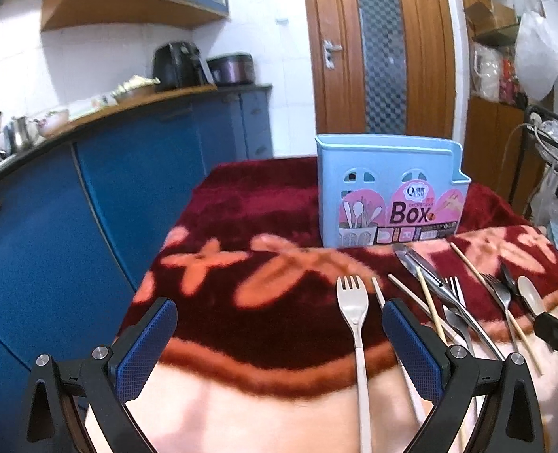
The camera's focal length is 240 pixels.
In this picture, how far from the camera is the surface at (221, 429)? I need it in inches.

That's 4.4 in.

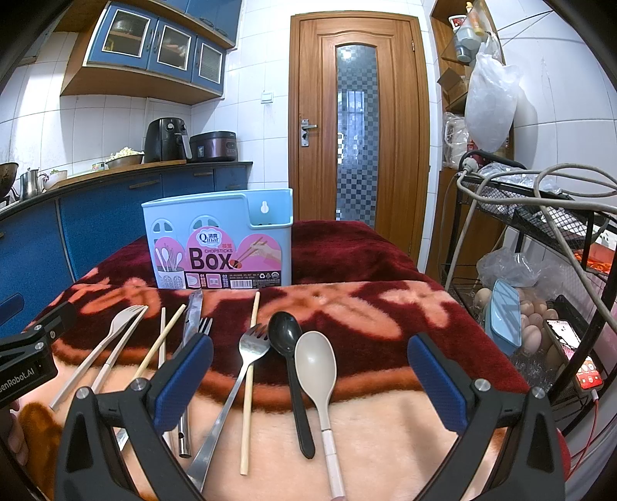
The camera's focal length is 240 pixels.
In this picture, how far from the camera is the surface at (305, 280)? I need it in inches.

That's 12.5 in.

